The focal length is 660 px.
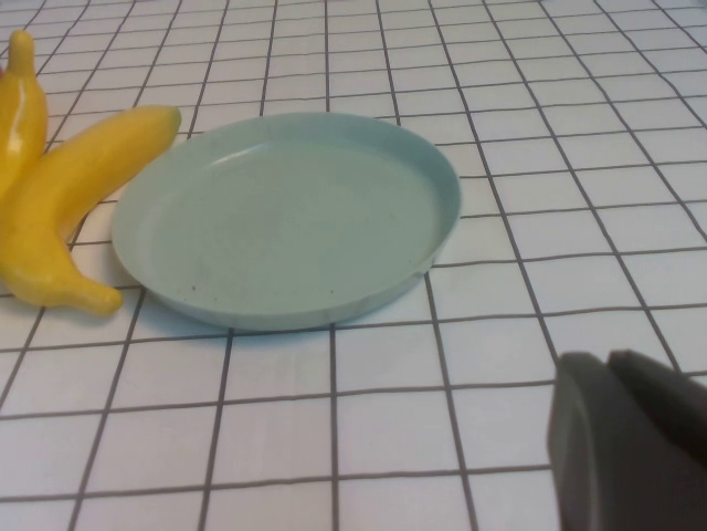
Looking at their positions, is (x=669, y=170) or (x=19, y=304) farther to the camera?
(x=669, y=170)

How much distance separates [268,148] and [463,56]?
0.201m

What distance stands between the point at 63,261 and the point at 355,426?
6.32 inches

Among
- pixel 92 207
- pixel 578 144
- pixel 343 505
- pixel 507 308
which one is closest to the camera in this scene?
pixel 343 505

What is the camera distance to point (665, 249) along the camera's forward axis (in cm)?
35.0

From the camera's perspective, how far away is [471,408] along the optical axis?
0.904 ft

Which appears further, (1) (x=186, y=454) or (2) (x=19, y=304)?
(2) (x=19, y=304)

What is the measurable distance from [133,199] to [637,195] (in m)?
0.287

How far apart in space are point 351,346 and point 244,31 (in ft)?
1.250

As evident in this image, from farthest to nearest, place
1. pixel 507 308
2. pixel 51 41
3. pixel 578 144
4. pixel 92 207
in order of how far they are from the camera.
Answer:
1. pixel 51 41
2. pixel 578 144
3. pixel 92 207
4. pixel 507 308

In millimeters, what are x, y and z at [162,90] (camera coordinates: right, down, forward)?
(-135, -136, 499)

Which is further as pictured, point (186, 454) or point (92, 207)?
point (92, 207)

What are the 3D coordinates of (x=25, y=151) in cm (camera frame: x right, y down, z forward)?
(-17.0, -6.5, 35.8)

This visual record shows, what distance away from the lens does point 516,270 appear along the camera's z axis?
1.113 ft

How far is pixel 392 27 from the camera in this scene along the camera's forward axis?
1.909ft

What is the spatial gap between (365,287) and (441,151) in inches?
5.58

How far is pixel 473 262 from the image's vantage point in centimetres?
34.4

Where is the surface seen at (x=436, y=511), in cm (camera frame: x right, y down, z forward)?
(3.4, 8.6, 24.2)

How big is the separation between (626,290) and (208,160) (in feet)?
0.820

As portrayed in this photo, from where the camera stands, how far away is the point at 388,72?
51.5 cm

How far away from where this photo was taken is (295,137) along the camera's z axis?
43.0 cm

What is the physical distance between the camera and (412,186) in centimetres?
38.9

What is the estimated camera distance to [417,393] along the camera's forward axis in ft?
0.925
